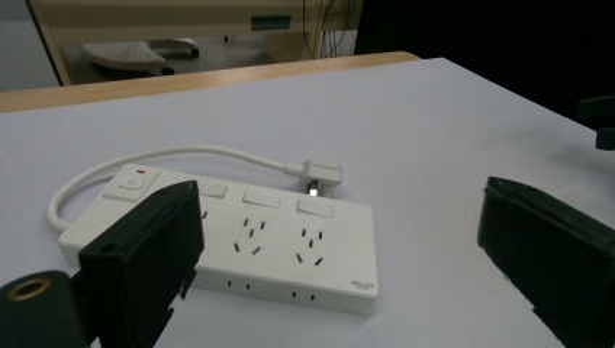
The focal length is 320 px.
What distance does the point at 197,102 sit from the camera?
40.5cm

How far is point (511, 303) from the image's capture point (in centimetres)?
24.2

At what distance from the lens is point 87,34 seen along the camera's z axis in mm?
1196

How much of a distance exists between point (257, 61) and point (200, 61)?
36.3 centimetres

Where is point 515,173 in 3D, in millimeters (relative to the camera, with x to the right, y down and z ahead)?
(255, -1, 384)

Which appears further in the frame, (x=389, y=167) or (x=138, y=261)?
(x=389, y=167)

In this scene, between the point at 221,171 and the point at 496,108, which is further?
the point at 496,108

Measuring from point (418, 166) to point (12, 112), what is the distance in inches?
17.72

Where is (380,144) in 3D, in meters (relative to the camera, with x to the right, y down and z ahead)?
(0.090, -0.037, 0.391)

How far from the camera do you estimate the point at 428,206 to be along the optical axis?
0.315m

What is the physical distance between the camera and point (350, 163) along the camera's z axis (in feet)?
1.158

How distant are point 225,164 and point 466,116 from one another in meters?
0.377

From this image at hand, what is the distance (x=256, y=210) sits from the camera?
0.806 feet

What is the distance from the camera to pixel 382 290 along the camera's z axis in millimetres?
236

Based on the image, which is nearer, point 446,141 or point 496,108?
point 446,141

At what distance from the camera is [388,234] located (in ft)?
0.918

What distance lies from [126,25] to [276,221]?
1368 mm

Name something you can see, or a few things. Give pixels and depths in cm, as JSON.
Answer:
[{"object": "red-lit main switch", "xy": [131, 180], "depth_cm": 24.9}, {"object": "plug", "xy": [319, 174], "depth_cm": 28.0}]
